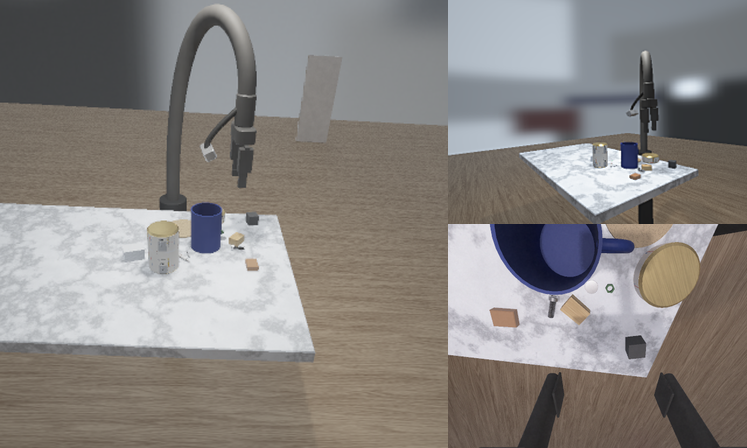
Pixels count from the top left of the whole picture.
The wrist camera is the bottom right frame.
Has the spot at (666, 267) got more than 90 mm of space between it and the camera? Return a boolean.
true
Checking: how far is the can at (667, 274) from my camera right now?
196 mm
How far is the block at (575, 310) from me, looking through this camera?
228 mm
So how far away from us is the cube at (635, 347) in this picture?
255 mm
The spot at (694, 312) and the bolt at (552, 305): which of them is farther from the lens?
the spot at (694, 312)
Tell me if the nut at (610, 291) is nearer to the camera than 500 mm. Return a boolean.
true
